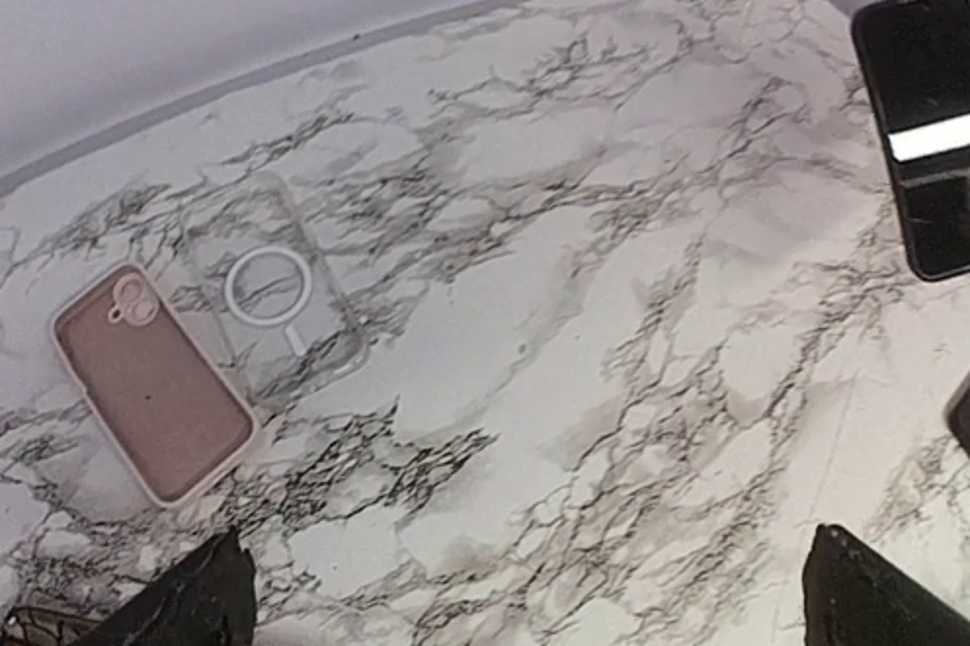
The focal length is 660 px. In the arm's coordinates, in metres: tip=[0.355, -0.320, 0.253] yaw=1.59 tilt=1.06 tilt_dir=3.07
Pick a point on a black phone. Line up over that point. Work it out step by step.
Black phone: pixel (924, 47)
Where the gripper would land: (461, 624)
Gap right in the picture: about 0.219 m
Gap up in the picture: about 0.235 m
Picture right, in the arm's axes = (cos(yaw), sin(yaw)) = (cos(1.59), sin(1.59)) = (-0.019, 1.000)
Picture up, in the arm's axes = (-sin(yaw), cos(yaw)) = (-1.000, -0.019)
Move = gap right * picture right + gap up * picture up = 0.219 * (-0.019, 1.000) + 0.235 * (-1.000, -0.019) = (-0.239, 0.215) m
New position = tip + move = (0.355, -0.320) + (-0.239, 0.215) = (0.116, -0.105) m
Length of the move = sqrt((-0.239)^2 + 0.215^2) = 0.321 m
Lined up before the move (within 0.02 m)? 0.321 >= 0.02, so no
